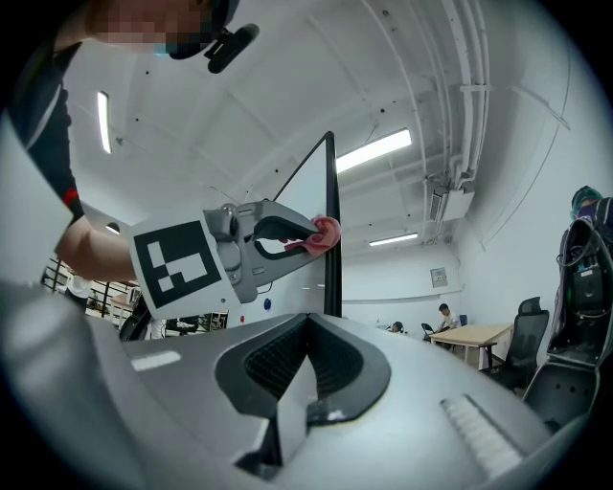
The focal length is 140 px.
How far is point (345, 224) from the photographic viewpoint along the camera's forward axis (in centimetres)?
400.5

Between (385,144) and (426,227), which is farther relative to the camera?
(426,227)

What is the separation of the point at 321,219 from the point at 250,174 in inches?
129.90

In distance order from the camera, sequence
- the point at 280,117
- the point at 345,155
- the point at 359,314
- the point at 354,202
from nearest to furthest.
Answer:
the point at 345,155
the point at 280,117
the point at 354,202
the point at 359,314

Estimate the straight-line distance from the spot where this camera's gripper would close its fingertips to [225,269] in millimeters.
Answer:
81

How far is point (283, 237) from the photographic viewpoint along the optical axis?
225 millimetres

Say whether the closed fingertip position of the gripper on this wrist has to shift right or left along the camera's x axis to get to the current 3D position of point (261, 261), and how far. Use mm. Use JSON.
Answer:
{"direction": "left", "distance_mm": 46}

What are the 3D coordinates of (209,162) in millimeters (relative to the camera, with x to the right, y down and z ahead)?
(-2146, -1721, 2506)

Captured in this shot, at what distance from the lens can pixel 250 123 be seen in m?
1.92

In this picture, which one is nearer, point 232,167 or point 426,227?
point 232,167

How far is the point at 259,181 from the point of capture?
303.7 cm

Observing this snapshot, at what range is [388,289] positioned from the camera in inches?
169.12

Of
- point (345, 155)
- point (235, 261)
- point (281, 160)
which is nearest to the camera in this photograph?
point (235, 261)

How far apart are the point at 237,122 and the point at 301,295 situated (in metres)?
2.94

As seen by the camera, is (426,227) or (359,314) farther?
(359,314)

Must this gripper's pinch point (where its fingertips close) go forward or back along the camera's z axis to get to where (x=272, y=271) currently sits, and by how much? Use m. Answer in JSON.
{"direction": "forward", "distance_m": 0.052}

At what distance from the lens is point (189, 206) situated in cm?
9.8

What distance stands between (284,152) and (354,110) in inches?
54.39

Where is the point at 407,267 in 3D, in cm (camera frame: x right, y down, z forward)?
(318.6, 82.1, 413.6)

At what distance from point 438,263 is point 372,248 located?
2.26 metres

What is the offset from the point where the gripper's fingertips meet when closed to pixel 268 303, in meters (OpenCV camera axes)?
(-0.095, 0.102, 0.234)

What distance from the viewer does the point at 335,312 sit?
16.0 cm

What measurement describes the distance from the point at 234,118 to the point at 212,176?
1527 millimetres

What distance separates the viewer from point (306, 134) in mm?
2075

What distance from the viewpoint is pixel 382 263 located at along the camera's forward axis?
4.69 meters

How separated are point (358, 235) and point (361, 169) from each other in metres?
2.37

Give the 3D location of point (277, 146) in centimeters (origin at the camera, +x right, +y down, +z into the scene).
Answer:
(-57.7, -172.3, 230.3)
